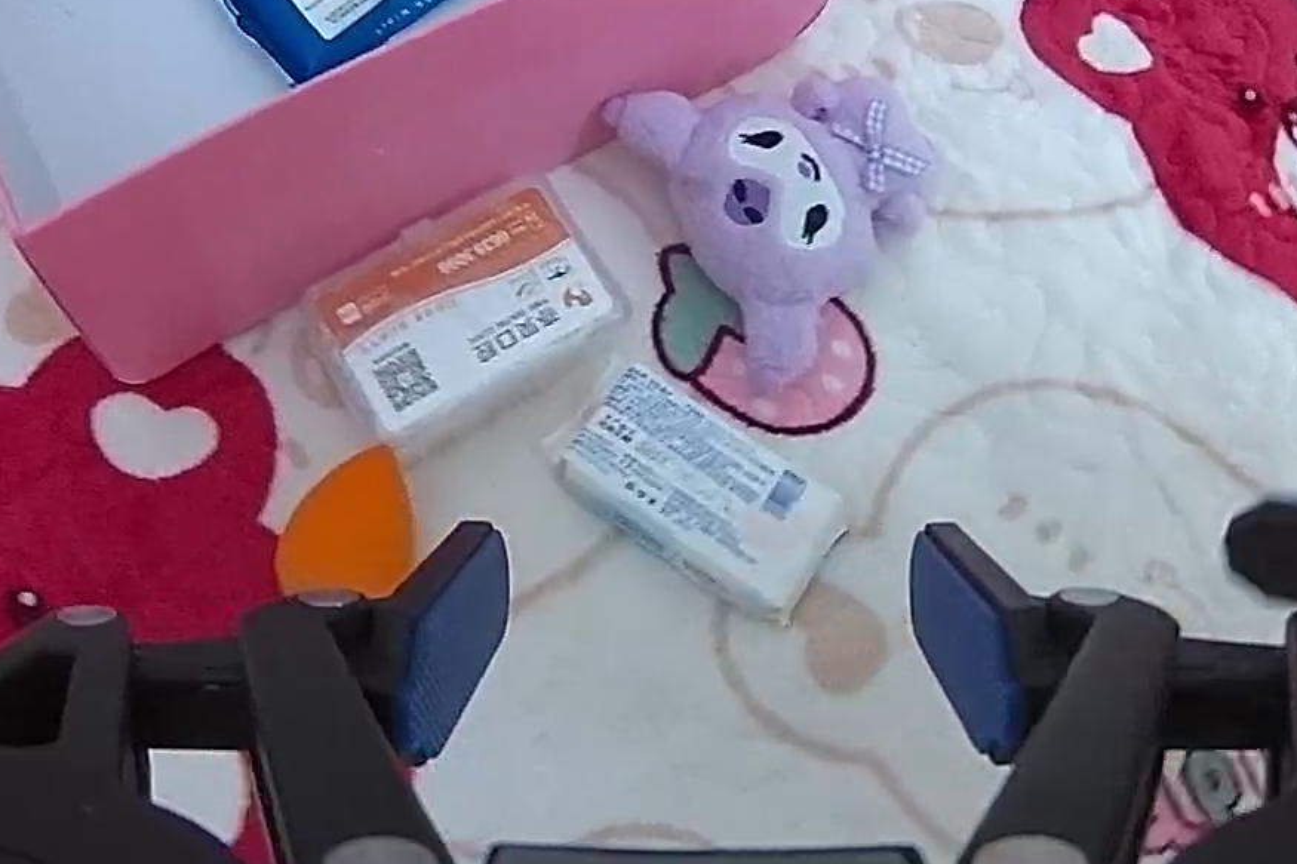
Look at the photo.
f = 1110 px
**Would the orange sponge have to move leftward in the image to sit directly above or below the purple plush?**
No.

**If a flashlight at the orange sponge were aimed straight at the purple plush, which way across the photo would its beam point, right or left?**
Right.

